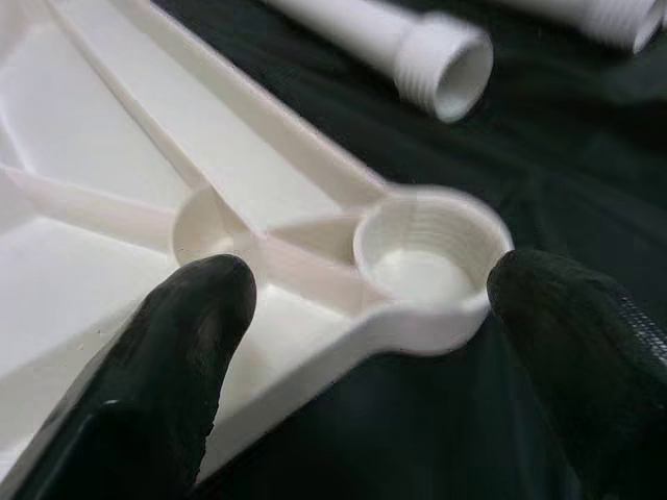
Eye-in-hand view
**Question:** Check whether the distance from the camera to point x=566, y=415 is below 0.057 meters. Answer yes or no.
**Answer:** No

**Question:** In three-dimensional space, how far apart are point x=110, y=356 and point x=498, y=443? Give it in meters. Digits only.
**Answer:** 0.138

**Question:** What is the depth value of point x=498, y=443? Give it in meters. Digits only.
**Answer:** 0.149

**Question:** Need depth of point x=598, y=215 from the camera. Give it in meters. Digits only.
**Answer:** 0.222

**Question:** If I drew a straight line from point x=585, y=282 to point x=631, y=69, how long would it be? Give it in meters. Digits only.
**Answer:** 0.311

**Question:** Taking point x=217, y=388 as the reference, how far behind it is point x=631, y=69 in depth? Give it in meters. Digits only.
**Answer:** 0.217

